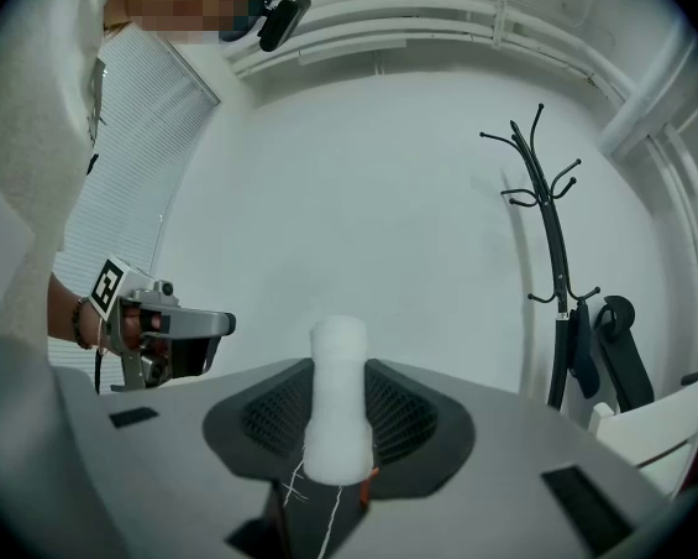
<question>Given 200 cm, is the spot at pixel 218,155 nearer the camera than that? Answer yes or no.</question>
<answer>yes</answer>
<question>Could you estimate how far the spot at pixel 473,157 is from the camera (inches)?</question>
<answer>about 27.5 in</answer>
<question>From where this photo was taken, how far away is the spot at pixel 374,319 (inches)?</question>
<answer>about 27.7 in</answer>
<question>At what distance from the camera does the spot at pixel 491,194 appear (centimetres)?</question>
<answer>about 66.1 cm</answer>
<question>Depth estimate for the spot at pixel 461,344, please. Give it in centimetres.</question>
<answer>about 61.9 cm</answer>
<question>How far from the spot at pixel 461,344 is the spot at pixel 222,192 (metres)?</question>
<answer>about 1.562 m</answer>
